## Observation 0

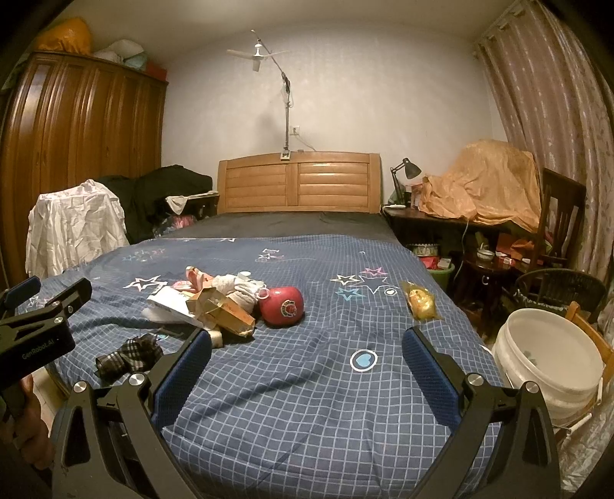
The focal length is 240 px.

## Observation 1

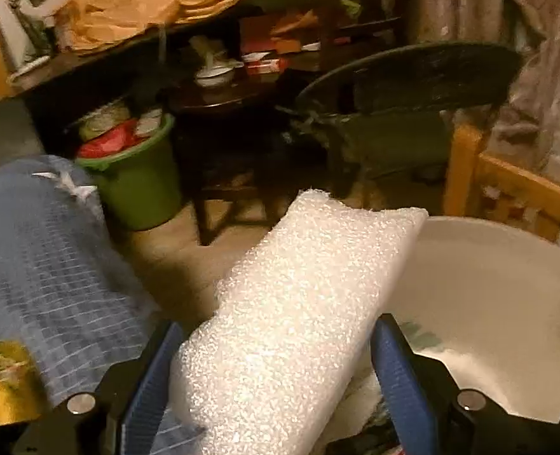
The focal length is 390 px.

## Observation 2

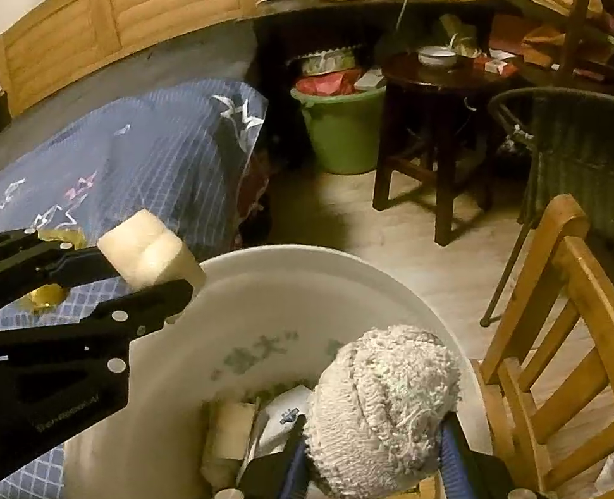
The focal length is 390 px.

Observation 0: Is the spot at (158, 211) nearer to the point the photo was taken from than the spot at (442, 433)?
No.

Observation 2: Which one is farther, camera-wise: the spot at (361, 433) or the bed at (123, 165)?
The bed at (123, 165).

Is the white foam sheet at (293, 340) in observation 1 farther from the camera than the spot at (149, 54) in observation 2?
No.

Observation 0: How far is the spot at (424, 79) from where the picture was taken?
4.8 ft.

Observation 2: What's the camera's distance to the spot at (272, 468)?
0.3 ft.

